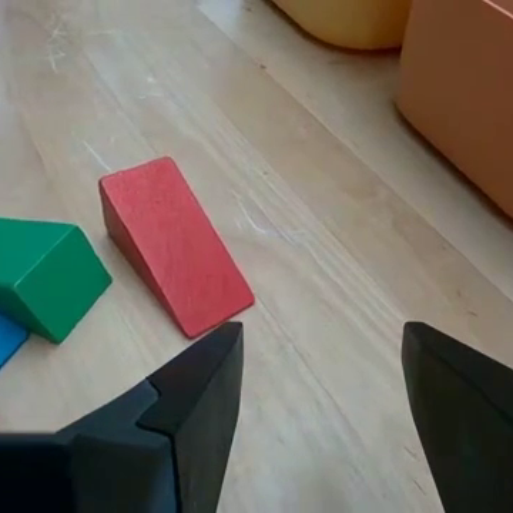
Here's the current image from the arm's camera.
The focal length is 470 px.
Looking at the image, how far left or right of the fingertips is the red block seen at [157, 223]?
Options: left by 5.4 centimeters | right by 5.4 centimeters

left by 5.4 centimeters

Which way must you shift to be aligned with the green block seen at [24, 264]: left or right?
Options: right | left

left

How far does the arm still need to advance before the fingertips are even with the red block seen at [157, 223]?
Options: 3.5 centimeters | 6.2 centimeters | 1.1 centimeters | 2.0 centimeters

6.2 centimeters

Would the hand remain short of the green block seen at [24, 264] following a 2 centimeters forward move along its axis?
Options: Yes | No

Yes

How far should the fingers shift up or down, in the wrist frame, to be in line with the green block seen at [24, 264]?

up by 0.6 centimeters

